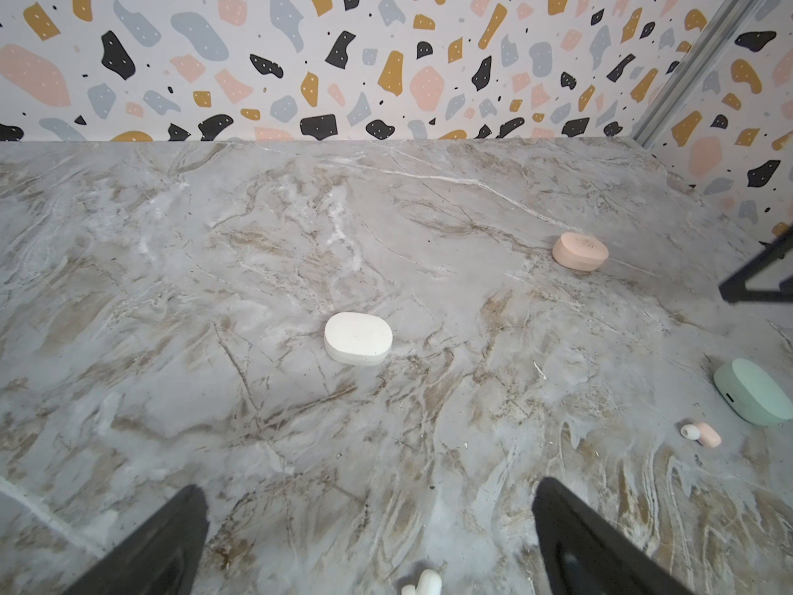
> left or right for the mint-green charging case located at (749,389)
Right.
> Along the line the hand is pointing, how far ahead of the fingertips does the mint-green charging case lie (cm)?
18.5 cm.
